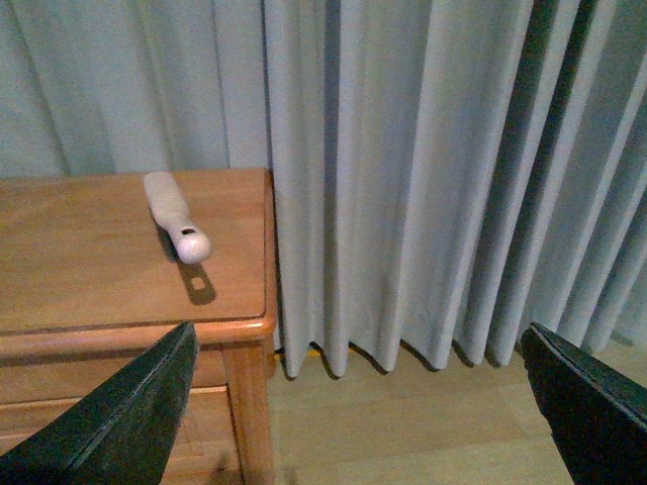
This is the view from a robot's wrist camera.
I'm trying to figure out if the floor seen at <425, 440> or the table seen at <102, 262> is closer to the camera. Which? Reply in plain English. The table is nearer.
The surface at <160, 159> is how far from the camera? Reply in plain English. 0.682 m from the camera.
Can you tell how far the surface at <347, 370> is from the camera? Reply in plain English. It's 1.026 m away.
Estimate depth: the surface at <331, 471>. Reply in plain English. Its depth is about 0.787 m.
How far back from the lens is the surface at <488, 178>? Reply in plain English. It's 0.731 m away.
